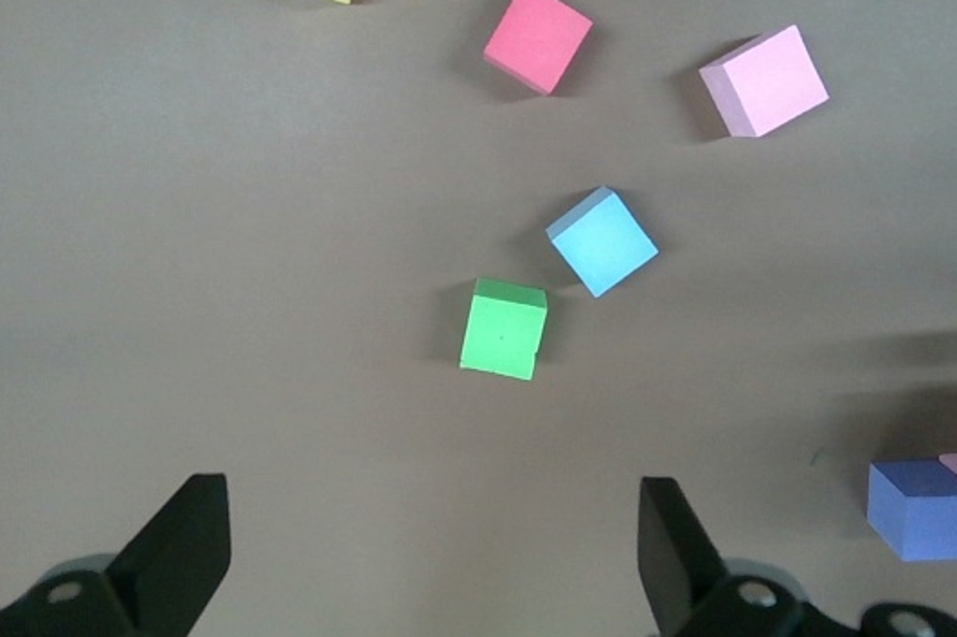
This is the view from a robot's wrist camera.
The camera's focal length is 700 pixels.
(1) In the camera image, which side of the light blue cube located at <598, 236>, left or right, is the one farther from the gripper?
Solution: Right
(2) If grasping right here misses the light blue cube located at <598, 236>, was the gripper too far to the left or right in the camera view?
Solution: Left
